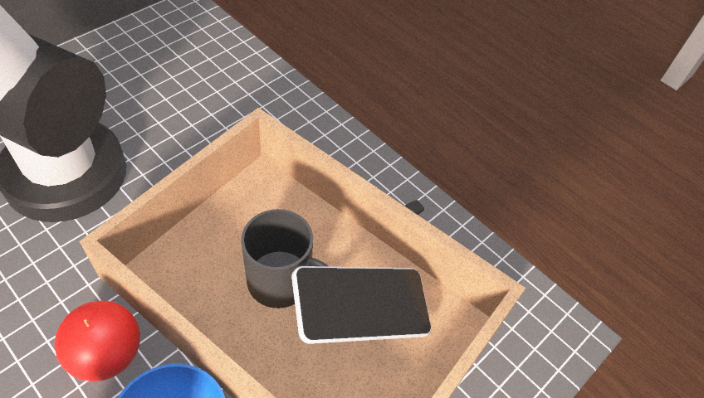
Tell me the distance between the phone located at (359, 303) and the mug located at (276, 249). Give it in inches.
5.5
is the spot at pixel (476, 41) behind the spot at pixel (271, 240) depth-wise
Write 1 for yes and 0 for no.
1
Is the phone located at (359, 303) further back in the scene than the spot at pixel (531, 55)? Write 1 for yes and 0 for no.
0
